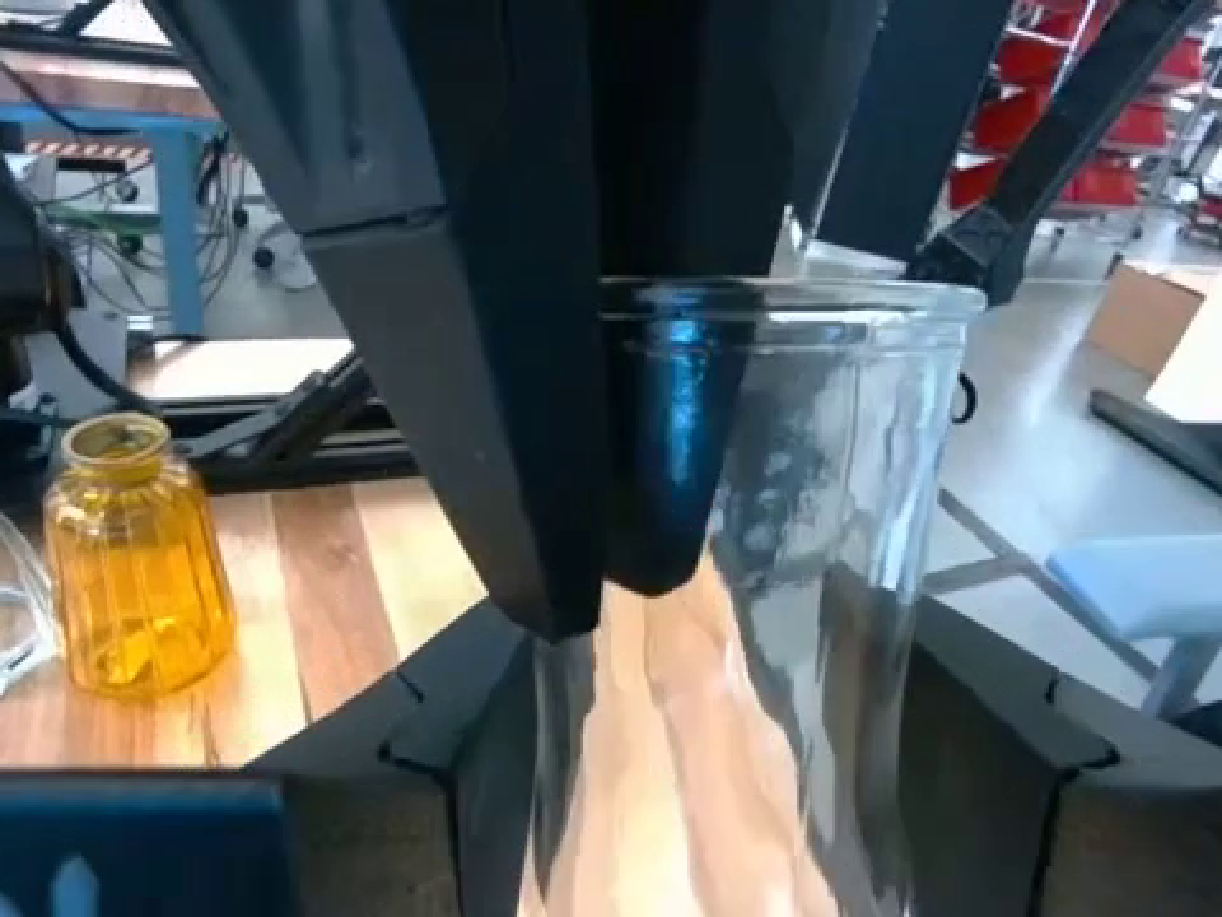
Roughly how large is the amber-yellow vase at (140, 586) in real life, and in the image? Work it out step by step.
Real size ≈ 11.7 cm
Endpoints: (104, 416), (163, 695)
Size in the image = √((163 − 104)² + (695 − 416)²) = 285 px
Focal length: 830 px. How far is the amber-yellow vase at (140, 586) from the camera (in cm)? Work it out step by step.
Depth = focal length × real size ÷ size in the image = 830 × 11.7 ÷ 285 = 34.1 cm
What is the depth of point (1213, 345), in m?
2.746
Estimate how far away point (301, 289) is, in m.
2.742
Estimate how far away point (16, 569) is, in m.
0.326
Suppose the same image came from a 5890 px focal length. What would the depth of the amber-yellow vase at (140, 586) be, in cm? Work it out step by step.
Depth = focal length × real size ÷ size in the image = 5890 × 11.7 ÷ 285 = 241.8 cm
